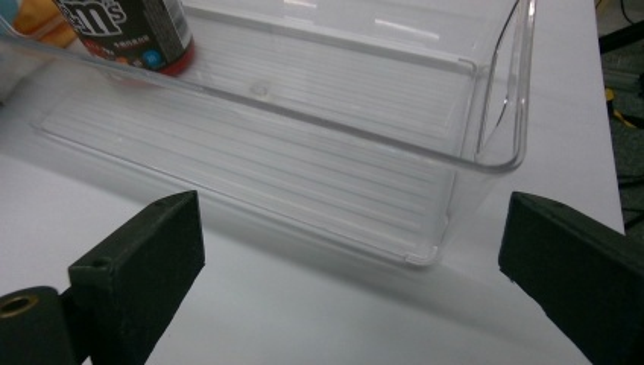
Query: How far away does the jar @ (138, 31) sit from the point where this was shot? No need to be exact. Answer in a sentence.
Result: The camera's distance to the jar @ (138, 31) comes out to 0.19 m.
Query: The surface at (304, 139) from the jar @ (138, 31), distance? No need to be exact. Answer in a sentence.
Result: Measured in 3D, the distance from the surface at (304, 139) to the jar @ (138, 31) is 0.11 m.
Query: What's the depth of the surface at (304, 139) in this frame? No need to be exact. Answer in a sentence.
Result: The surface at (304, 139) has a depth from the camera of 0.20 m.
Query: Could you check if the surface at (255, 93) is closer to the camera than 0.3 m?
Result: yes
